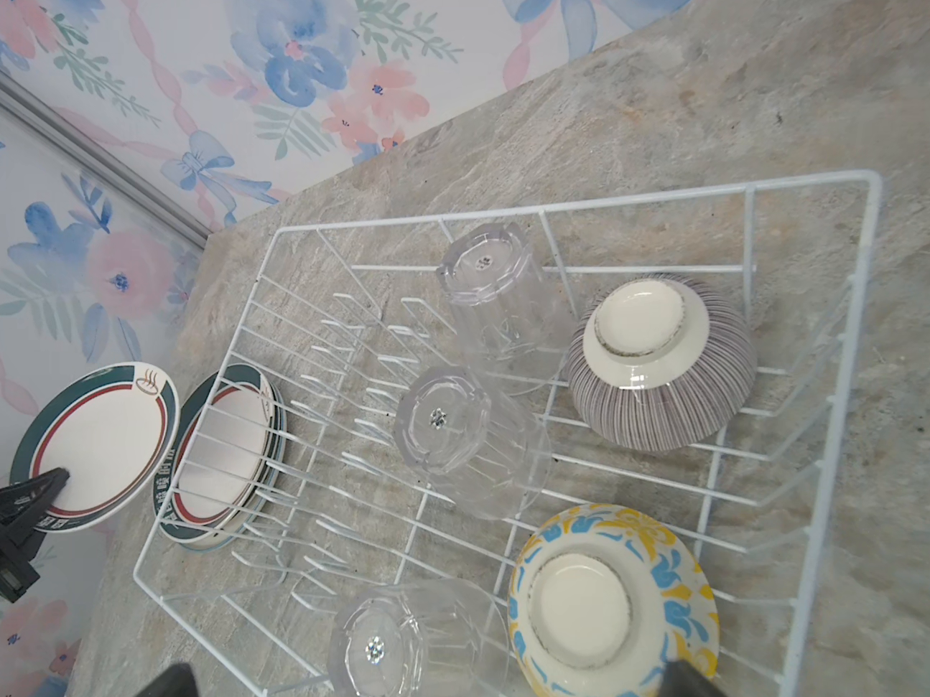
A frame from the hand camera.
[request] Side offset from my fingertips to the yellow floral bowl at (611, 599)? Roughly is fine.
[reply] right 9 centimetres
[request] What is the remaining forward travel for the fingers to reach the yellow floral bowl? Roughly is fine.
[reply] 11 centimetres
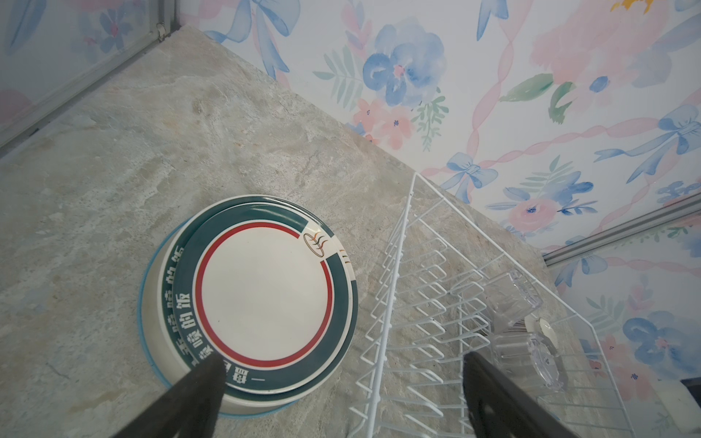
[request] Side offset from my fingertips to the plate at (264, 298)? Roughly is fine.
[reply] left 8 centimetres
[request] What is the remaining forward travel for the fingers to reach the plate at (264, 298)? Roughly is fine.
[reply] 14 centimetres
